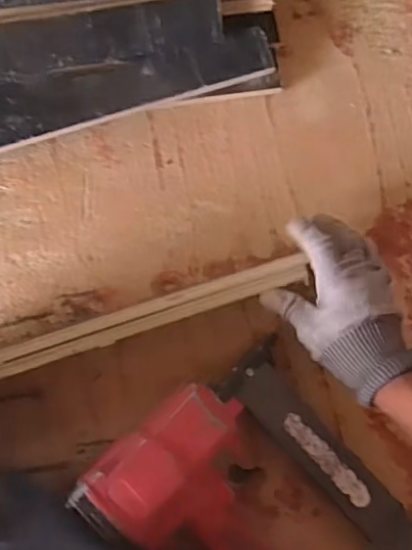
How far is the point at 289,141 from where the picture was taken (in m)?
0.617

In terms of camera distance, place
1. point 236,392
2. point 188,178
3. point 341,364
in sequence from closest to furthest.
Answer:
point 341,364
point 236,392
point 188,178

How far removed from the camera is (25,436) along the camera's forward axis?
1.772 feet

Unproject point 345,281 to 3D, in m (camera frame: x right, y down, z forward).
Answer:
(0.115, 0.005, 0.495)

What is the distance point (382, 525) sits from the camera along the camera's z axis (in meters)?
0.553

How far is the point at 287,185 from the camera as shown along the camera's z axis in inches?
24.17

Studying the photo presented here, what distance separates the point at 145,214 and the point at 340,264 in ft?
0.661

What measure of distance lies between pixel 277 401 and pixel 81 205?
0.897 ft

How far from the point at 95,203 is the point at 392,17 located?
0.392 meters

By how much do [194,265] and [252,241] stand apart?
0.065 metres

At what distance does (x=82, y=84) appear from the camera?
0.570 meters

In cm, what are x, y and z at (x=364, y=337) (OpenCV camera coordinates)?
(12.7, 5.1, 48.1)

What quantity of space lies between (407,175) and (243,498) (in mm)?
375

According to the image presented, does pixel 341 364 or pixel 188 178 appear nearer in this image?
pixel 341 364

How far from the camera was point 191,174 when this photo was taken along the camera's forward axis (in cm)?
59.9

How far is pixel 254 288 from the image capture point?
1.777 feet

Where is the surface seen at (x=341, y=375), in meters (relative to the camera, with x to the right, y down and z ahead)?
(0.112, 0.084, 0.493)

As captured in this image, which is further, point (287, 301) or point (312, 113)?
point (312, 113)

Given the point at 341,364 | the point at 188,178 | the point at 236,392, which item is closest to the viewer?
the point at 341,364

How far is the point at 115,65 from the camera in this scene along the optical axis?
0.575 m

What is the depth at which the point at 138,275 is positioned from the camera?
578 mm

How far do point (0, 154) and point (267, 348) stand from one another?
1.086 feet

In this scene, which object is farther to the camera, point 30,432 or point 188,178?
point 188,178
